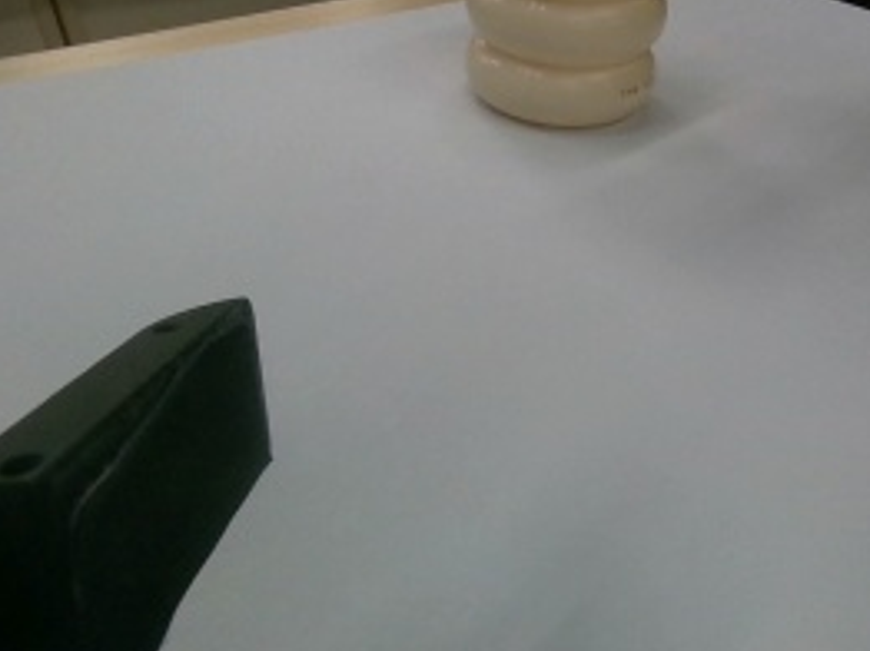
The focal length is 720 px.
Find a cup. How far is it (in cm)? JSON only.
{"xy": [566, 1], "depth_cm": 33.1}
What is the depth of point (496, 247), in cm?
28.6
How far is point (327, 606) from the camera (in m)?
0.168
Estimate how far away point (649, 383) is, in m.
0.233
